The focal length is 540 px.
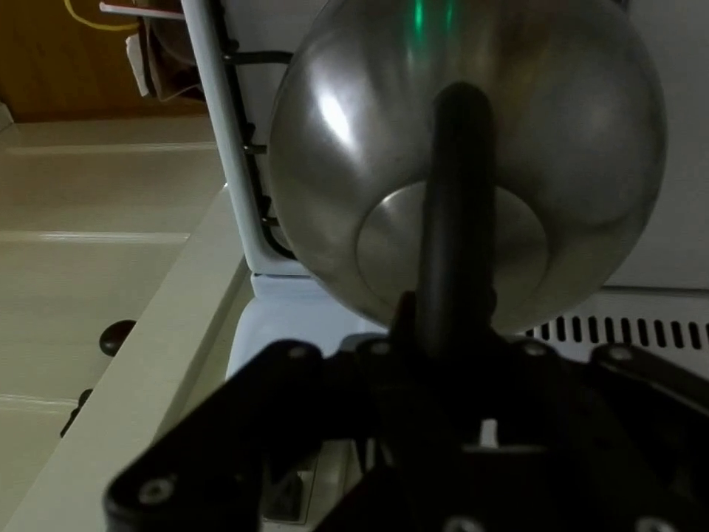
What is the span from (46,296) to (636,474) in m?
0.964

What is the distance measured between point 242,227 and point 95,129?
1.219 meters

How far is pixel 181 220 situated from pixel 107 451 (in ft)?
2.084

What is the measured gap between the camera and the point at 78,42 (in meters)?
1.344

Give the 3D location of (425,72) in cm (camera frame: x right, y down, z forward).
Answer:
(1.9, -5.3, 14.9)

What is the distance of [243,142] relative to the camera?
0.369 metres

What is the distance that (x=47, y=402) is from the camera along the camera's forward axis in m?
0.692

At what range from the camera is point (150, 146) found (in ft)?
4.292

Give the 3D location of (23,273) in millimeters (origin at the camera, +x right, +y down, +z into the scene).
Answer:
(-590, 12, 933)

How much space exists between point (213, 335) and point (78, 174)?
2.839 ft

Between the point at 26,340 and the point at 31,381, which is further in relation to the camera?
the point at 26,340

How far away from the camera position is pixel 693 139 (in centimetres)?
33.9

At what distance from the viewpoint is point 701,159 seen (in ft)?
1.138

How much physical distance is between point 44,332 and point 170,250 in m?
0.243

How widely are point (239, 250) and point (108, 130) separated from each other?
951 mm

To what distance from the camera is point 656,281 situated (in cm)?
40.7

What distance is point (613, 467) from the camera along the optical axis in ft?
0.274

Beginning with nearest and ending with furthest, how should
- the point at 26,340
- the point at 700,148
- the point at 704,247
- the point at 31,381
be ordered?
1. the point at 700,148
2. the point at 704,247
3. the point at 31,381
4. the point at 26,340

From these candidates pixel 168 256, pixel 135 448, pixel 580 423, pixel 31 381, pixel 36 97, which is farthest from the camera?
pixel 36 97

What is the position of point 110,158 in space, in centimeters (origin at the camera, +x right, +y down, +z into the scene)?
(-59.0, -26.0, 127.9)

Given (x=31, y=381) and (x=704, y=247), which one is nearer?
(x=704, y=247)

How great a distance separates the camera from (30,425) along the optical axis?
0.665 m

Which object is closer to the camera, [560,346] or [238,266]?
[560,346]
